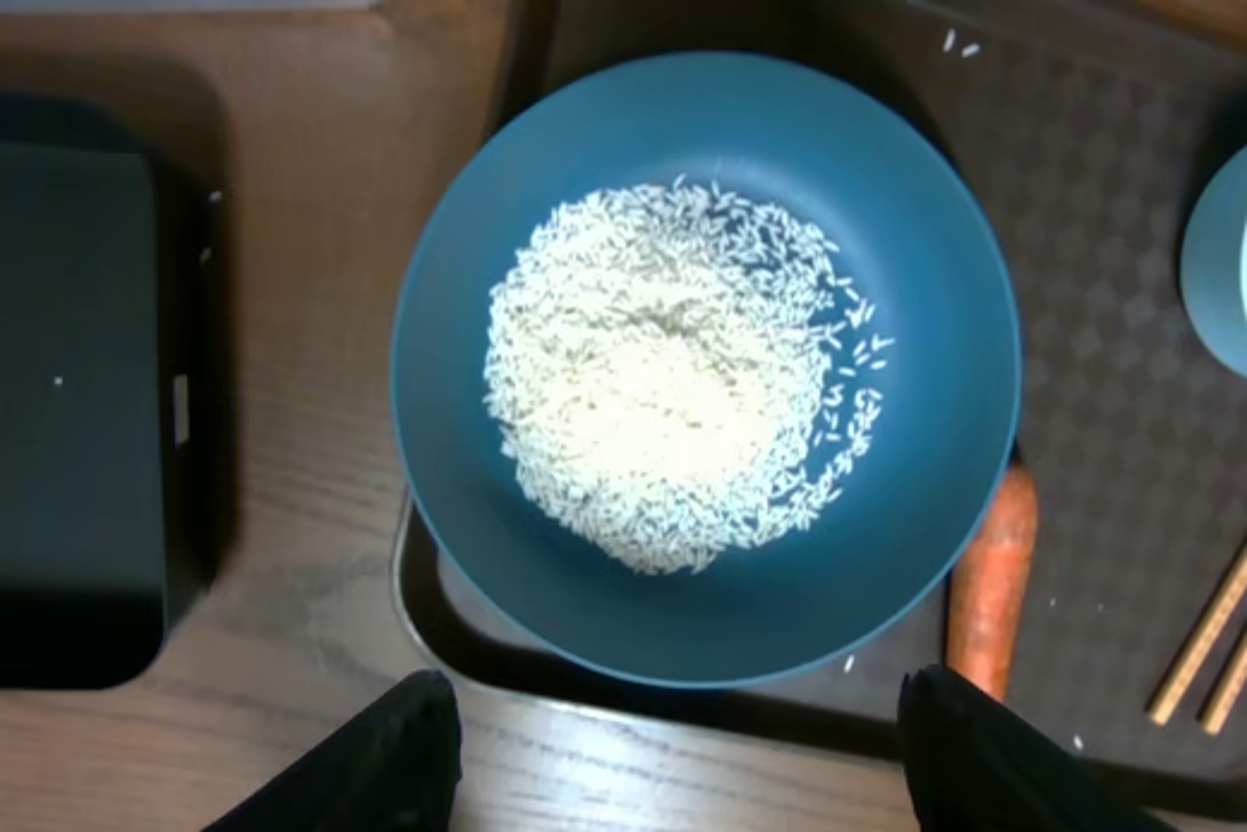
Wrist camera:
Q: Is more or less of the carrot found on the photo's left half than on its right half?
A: less
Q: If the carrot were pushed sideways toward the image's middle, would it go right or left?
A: left
